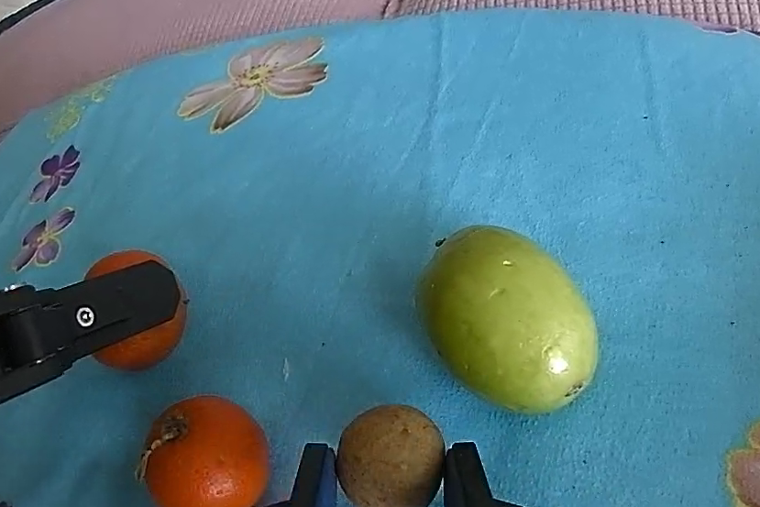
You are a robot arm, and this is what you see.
If the green mango is dragged toward the small tan round fruit at x=388, y=461, which side of the green mango leads, left or right? Answer in JSON. Answer: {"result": "left"}
If a flashlight at the green mango were aimed straight at the small tan round fruit at x=388, y=461, which way across the photo would its beam point, right or left? Answer in JSON. Answer: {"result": "left"}
If the picture were flipped upside down, would the small tan round fruit at x=388, y=461 be above the green mango? Answer in JSON. Answer: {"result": "yes"}
